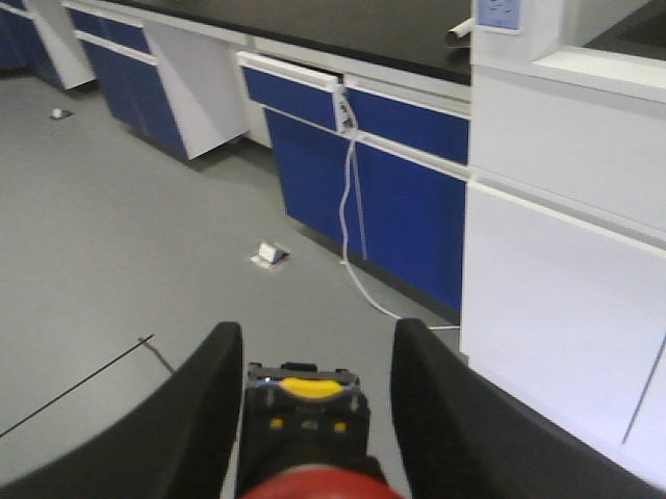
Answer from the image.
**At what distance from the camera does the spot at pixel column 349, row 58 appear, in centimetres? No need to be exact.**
Roughly 116 centimetres.

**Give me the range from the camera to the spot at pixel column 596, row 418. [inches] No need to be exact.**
It's 40 inches away.

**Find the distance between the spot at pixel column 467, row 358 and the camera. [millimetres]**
About 1324 millimetres.

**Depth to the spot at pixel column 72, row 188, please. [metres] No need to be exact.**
About 2.39 metres.

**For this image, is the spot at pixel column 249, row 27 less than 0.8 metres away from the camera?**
no

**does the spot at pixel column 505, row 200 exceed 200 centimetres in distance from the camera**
no

